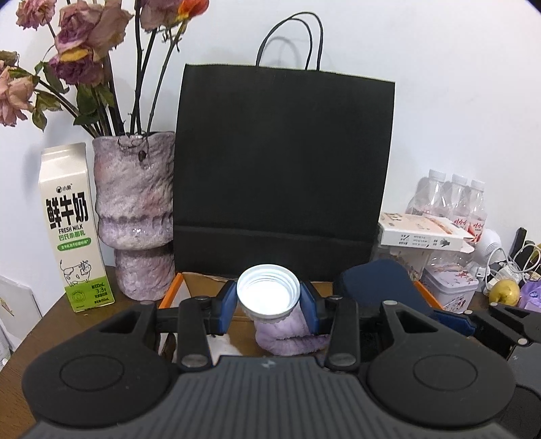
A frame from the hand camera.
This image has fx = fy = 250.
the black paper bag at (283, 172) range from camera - 281 millimeters.
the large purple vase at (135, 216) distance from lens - 279 millimeters.
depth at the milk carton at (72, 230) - 253 millimeters.
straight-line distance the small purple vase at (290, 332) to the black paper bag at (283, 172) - 179 millimeters.
